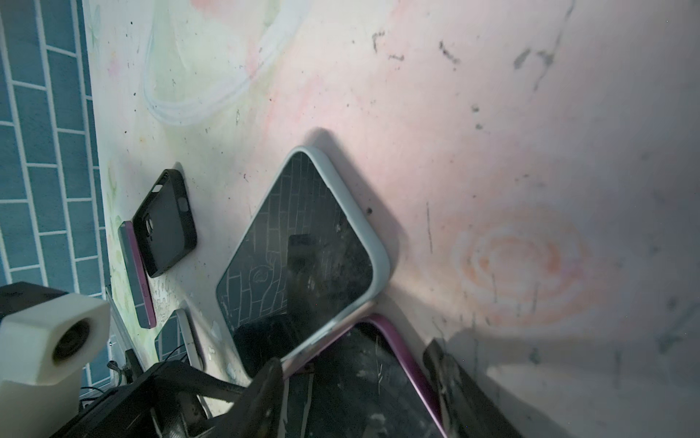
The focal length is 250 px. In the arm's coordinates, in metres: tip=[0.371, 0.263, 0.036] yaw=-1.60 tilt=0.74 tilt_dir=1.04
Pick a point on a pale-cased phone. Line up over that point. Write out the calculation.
Pale-cased phone: pixel (302, 243)
Spot straight below the gripper: (375, 350)
Gap right in the picture ≈ -0.039 m
Gap up in the picture ≈ 0.040 m
Picture right, in the arm's axes = (cos(yaw), sin(yaw)) = (cos(-1.60), sin(-1.60)) = (-0.029, -1.000)
Picture up, in the arm's axes = (-sin(yaw), cos(yaw)) = (1.000, -0.029)
Move = gap right × picture right + gap up × picture up = -0.039 × (-0.029, -1.000) + 0.040 × (1.000, -0.029) = (0.041, 0.038) m
Target = tip + move = (0.371, 0.263) + (0.041, 0.038) = (0.412, 0.301) m
Distance to move = √(0.041² + 0.038²) = 0.056 m
Lined up to begin with (within 0.02 m)? 0.056 ≥ 0.02, so no
